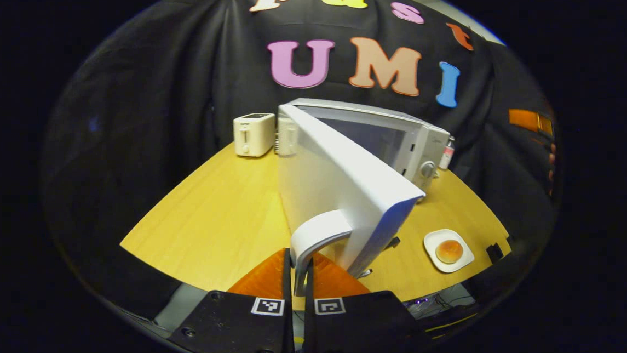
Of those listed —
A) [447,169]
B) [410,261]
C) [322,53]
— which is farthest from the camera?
[447,169]

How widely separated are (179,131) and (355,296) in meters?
0.807

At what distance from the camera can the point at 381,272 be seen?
0.254 metres

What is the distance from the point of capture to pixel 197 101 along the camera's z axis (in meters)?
0.602

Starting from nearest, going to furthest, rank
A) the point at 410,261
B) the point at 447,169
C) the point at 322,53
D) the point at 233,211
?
the point at 410,261, the point at 233,211, the point at 322,53, the point at 447,169

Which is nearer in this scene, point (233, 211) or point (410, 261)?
point (410, 261)

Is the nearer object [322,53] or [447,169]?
[322,53]

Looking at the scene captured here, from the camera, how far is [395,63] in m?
0.572

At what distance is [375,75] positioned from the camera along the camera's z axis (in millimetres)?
631

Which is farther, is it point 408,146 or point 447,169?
point 447,169

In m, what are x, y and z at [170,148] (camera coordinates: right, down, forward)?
(-0.569, -0.131, 0.522)

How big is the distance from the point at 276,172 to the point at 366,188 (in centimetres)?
46.8

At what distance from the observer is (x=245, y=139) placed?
57.5 centimetres

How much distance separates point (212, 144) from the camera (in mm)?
781

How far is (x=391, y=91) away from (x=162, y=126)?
98.3 cm

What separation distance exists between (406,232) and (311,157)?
0.335 meters

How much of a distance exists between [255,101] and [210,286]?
2.767 feet

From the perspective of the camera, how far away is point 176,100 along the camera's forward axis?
483mm

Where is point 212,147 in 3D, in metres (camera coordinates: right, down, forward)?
(-0.522, -0.175, 0.789)

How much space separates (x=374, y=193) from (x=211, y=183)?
474mm

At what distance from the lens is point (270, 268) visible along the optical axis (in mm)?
100

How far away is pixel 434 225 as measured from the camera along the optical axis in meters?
0.371

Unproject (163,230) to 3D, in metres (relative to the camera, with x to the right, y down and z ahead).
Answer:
(-0.310, 0.130, 0.248)
